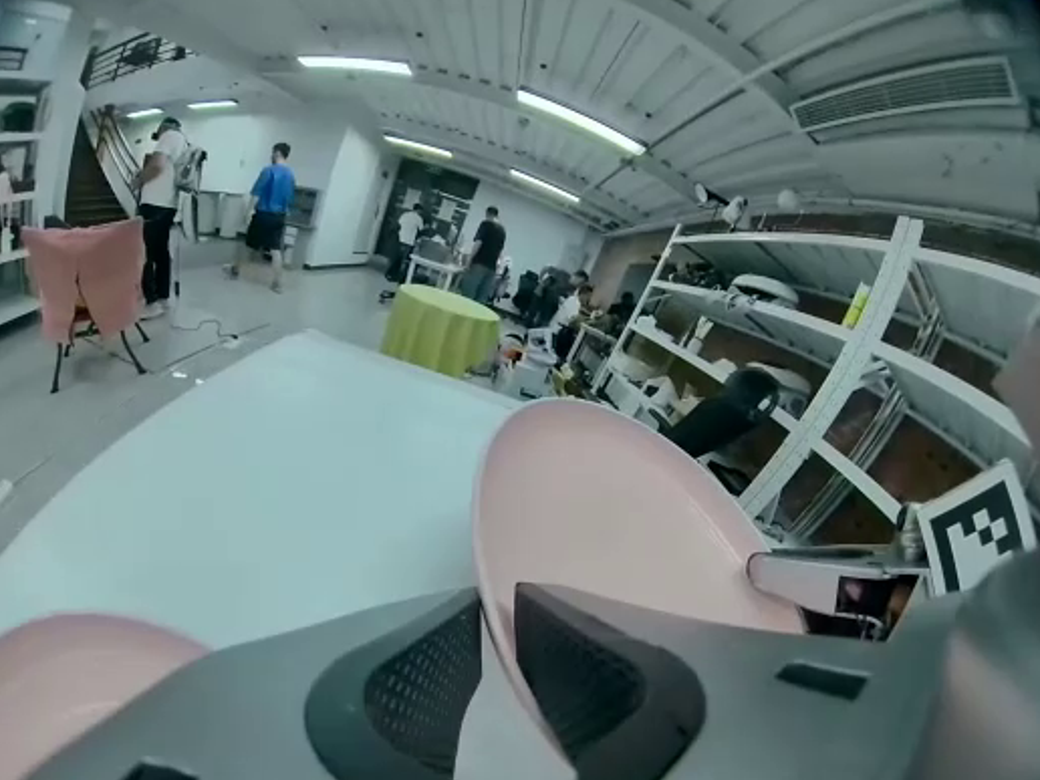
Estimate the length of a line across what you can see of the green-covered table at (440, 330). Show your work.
True span ≈ 62.1 cm
Opposite edges: (389, 314), (496, 349)
Span in pixels = √((496 - 389)² + (349 - 314)²) = 113 px
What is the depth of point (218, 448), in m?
0.232
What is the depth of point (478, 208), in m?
5.061
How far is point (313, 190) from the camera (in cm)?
354.6
